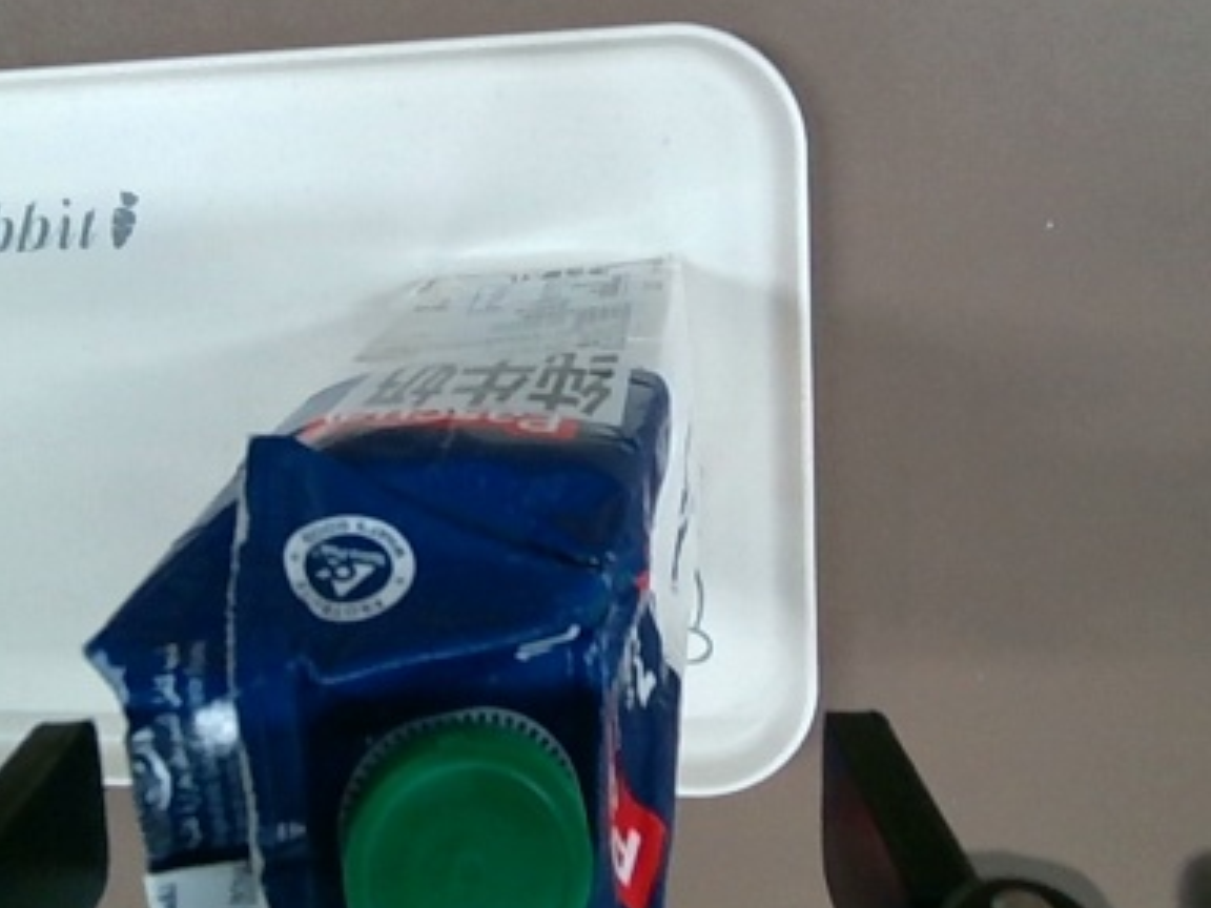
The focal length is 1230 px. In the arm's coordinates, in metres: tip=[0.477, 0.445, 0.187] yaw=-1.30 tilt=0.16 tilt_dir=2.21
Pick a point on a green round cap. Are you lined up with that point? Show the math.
Green round cap: pixel (468, 887)
Spot straight below the gripper: (463, 736)
Offset right in the picture ≈ 0.005 m
Offset up in the picture ≈ -0.010 m
Picture right, in the arm's axes = (cos(yaw), sin(yaw)) = (cos(-1.30), sin(-1.30)) = (0.267, -0.964)
Picture up, in the arm's axes = (-sin(yaw), cos(yaw)) = (0.964, 0.267)
Move = offset right × picture right + offset up × picture up = 0.005 × (0.267, -0.964) + (-0.010) × (0.964, 0.267) = (-0.008, -0.007) m
New position = tip + move = (0.477, 0.445) + (-0.008, -0.007) = (0.469, 0.438) m
Distance to move = √((-0.008)² + (-0.007)²) = 0.011 m
Lined up (within 0.02 m)? 0.011 < 0.02, so yes
